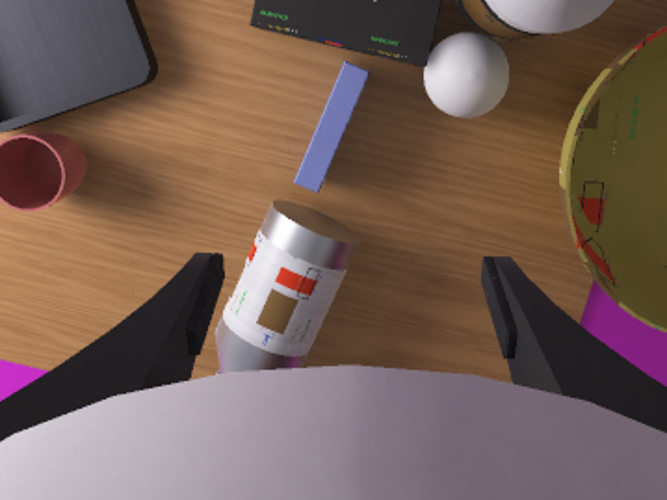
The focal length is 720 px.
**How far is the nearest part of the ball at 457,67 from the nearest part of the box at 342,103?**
1.1 inches.

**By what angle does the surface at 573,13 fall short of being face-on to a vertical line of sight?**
56 deg.

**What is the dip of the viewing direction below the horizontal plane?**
75 deg.

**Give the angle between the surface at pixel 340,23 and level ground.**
0 deg.

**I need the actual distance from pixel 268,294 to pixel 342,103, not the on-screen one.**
4.0 inches.

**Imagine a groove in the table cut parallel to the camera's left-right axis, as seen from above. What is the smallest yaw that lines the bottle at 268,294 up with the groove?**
66 deg.

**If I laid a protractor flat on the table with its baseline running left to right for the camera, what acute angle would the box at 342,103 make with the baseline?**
67 deg.

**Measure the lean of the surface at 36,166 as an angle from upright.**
89 deg.

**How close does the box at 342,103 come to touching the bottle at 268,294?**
0.6 inches.

